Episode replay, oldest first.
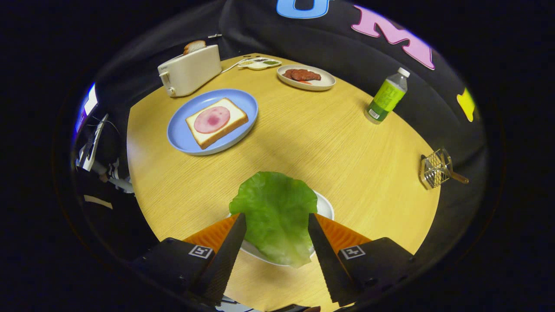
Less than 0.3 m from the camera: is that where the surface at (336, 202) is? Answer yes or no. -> Yes.
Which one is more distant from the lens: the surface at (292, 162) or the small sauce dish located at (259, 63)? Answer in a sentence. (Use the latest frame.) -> The more distant is the small sauce dish located at (259, 63).
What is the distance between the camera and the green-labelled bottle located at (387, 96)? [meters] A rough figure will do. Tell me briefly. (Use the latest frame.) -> Depth: 0.24 m.
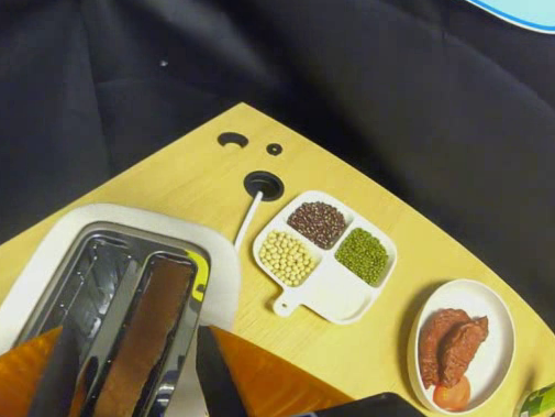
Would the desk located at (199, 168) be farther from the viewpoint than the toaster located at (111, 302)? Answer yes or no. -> Yes.
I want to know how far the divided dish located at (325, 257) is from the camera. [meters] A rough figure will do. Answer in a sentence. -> The divided dish located at (325, 257) sits about 0.42 m away.
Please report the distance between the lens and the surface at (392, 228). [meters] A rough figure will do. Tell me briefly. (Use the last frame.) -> Estimated at 0.50 m.
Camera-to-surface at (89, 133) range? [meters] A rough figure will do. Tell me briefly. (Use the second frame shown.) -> Roughly 0.76 m.
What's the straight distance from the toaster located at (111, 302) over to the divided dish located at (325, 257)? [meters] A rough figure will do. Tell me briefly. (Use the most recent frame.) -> 0.28 m
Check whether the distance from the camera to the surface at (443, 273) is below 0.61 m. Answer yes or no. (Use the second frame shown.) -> Yes.
